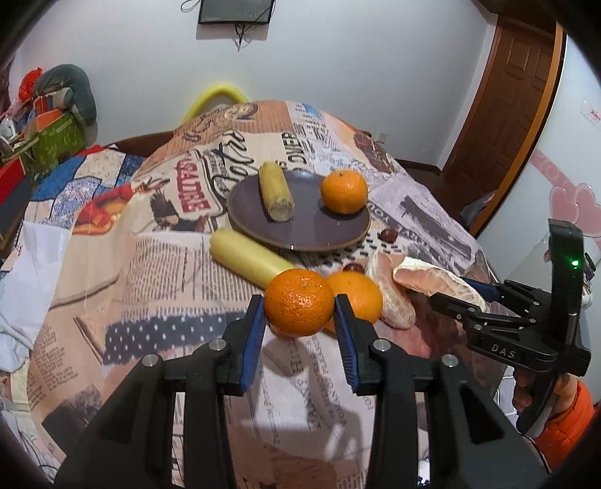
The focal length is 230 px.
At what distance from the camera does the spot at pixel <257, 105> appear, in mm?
567 millimetres
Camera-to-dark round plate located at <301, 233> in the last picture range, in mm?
286 millimetres
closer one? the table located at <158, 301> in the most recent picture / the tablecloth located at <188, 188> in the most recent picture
the table
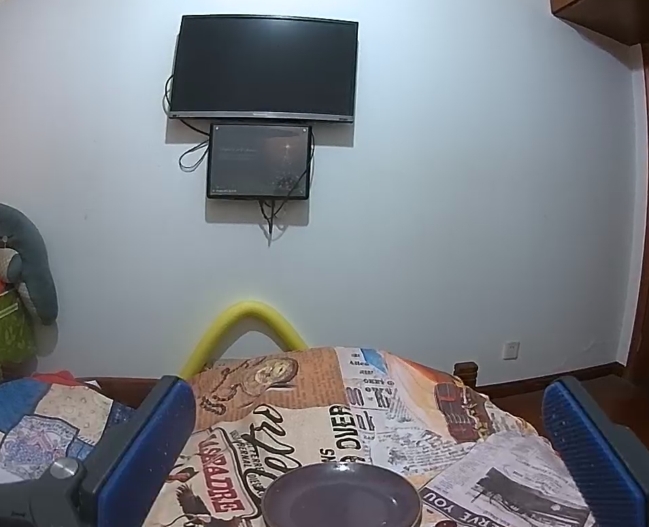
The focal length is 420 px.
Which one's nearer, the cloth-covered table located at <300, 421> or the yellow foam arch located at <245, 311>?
the cloth-covered table
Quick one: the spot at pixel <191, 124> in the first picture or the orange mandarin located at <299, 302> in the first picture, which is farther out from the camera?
the spot at pixel <191, 124> in the first picture
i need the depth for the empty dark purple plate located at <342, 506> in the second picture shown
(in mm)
469 millimetres
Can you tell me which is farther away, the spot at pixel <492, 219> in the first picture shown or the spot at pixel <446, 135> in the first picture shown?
the spot at pixel <446, 135> in the first picture shown
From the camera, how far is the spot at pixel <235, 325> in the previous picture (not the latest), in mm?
91 millimetres
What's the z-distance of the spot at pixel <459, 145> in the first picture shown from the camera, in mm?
1736 millimetres
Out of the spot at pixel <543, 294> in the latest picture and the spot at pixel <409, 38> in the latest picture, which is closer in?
the spot at pixel <409, 38> in the latest picture
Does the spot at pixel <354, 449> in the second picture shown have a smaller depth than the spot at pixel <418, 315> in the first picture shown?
no
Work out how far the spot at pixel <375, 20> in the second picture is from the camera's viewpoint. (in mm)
1607 millimetres
